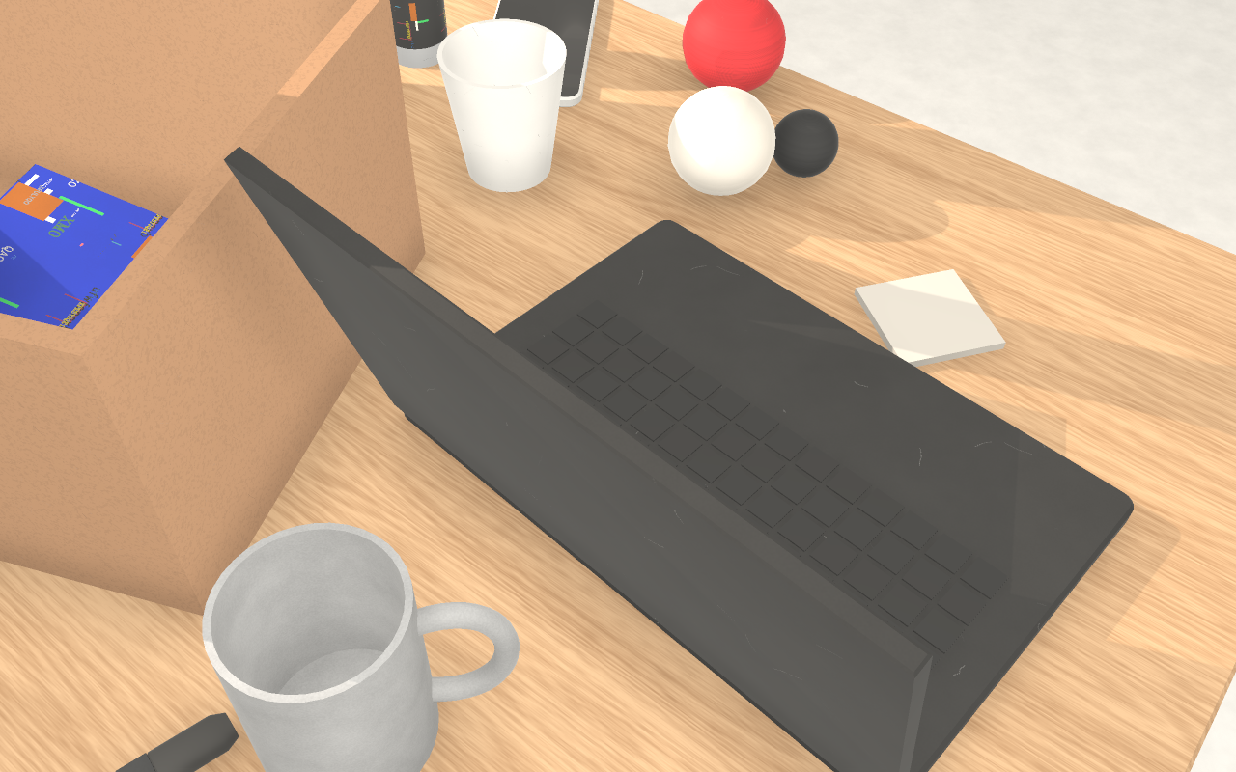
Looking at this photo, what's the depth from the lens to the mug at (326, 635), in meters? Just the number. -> 0.489
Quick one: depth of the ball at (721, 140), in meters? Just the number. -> 0.677
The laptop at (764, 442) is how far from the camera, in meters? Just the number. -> 0.575
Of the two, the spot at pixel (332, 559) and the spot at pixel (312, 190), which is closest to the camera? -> spot at pixel (332, 559)
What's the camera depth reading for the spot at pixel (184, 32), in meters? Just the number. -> 0.600
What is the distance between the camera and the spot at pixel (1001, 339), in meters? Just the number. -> 0.637
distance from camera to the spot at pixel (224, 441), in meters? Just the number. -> 0.498
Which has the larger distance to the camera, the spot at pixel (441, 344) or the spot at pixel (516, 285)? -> spot at pixel (516, 285)
